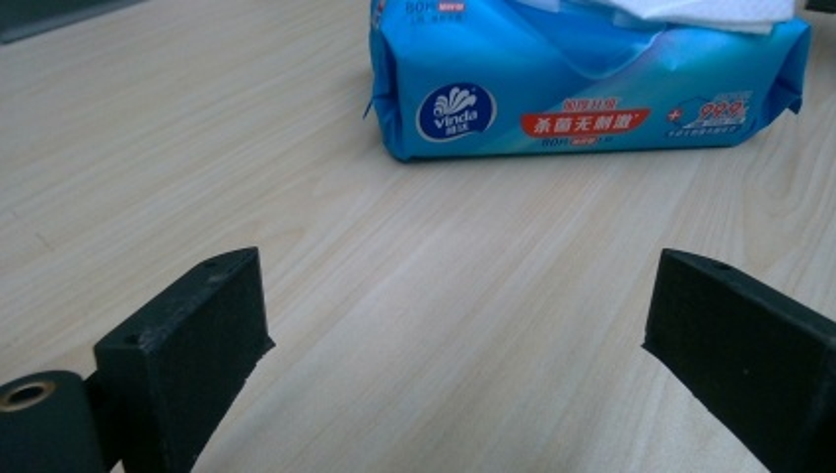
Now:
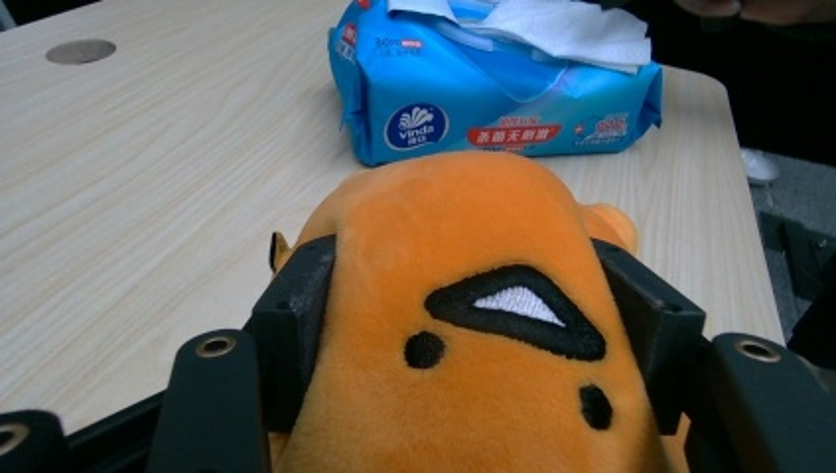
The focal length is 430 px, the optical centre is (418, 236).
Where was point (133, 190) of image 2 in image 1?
[302, 82]
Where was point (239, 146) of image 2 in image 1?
hidden
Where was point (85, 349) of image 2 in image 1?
[261, 178]
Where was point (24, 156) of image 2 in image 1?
[229, 56]
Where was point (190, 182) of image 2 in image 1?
[346, 79]
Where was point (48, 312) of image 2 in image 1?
[238, 153]
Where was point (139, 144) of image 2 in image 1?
[309, 52]
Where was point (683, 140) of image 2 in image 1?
out of view
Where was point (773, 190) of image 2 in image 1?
out of view
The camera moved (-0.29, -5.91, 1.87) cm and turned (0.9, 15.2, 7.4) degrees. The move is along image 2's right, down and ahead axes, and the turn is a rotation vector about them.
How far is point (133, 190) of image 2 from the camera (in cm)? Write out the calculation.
Same point in image 1: (302, 82)
Lens distortion: small
Without the rotation = (302, 82) rotated by (-0.9, -15.2, -7.4) degrees = (146, 97)
Parallax in y = 97 − 190 = -93 px
Pixels from centre = 97 − 236 = -139 px
Depth = (focal length × move down − pixels from centre × move ahead) ÷ parallax = (430 × (-5.91) − (-139) × 1.87) ÷ (-93) = (-2541.3 − (-259.93)) ÷ (-93) = -2281.37 ÷ (-93) = 24.5 cm
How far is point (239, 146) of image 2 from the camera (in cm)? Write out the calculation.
Same point in image 1: hidden, so can't triangulate
Depth ≈ 27.6 cm
